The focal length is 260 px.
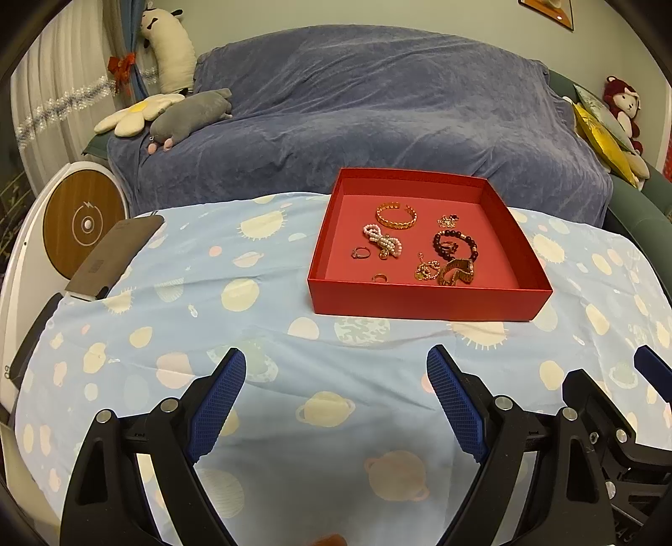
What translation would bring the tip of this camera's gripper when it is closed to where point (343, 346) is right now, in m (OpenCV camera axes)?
(0.005, 0.022, 0.096)

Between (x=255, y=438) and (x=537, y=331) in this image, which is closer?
(x=255, y=438)

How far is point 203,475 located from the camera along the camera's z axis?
14.4 centimetres

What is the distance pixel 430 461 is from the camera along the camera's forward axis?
5.96 inches

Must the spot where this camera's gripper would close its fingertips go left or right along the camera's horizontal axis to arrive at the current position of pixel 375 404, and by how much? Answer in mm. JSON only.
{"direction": "right", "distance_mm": 30}

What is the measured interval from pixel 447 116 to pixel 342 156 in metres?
0.510

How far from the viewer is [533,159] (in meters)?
0.647

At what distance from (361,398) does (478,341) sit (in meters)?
0.123

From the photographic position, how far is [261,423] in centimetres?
17.9

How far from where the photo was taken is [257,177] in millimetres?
801

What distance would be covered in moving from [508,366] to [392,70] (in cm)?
121.0

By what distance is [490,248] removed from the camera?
0.999ft

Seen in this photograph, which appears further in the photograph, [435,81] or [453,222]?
[435,81]

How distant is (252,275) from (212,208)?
0.215 meters

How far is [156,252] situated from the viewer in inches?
13.34

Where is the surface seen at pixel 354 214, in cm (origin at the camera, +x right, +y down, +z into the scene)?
(2.4, -9.8, 36.8)

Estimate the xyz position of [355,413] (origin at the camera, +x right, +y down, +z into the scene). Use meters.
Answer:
(0.014, 0.102, 0.185)

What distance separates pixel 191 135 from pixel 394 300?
3.690ft

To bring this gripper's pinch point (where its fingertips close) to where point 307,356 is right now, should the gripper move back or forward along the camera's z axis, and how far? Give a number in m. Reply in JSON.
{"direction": "forward", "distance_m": 0.089}

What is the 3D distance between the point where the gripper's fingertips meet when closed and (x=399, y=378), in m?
0.099

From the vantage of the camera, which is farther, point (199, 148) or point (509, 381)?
point (199, 148)

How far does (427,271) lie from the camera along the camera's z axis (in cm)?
28.1

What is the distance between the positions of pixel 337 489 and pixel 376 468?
0.032 metres

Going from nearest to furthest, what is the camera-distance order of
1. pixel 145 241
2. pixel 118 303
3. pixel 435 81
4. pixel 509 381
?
pixel 509 381, pixel 118 303, pixel 145 241, pixel 435 81

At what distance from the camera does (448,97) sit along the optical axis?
2.808 ft

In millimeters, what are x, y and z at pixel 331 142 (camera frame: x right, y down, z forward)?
(-18, -434, 725)

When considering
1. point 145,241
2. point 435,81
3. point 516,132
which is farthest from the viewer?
point 435,81
